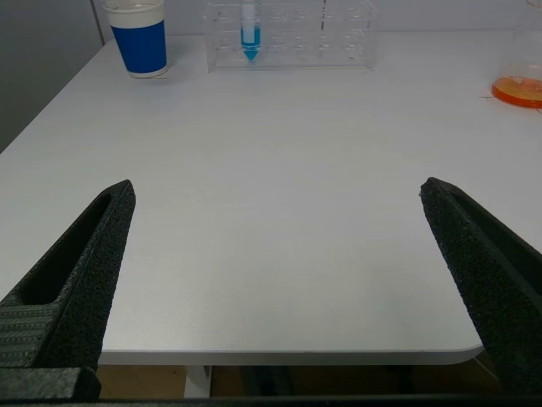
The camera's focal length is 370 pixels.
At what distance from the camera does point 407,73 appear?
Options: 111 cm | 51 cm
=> 51 cm
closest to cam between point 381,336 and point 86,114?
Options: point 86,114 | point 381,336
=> point 381,336
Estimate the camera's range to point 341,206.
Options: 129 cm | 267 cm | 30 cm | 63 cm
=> 30 cm
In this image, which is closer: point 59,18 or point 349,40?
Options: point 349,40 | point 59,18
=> point 349,40
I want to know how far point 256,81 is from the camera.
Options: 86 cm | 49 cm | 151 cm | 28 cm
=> 49 cm
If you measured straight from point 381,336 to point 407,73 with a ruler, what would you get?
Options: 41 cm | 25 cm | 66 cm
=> 41 cm
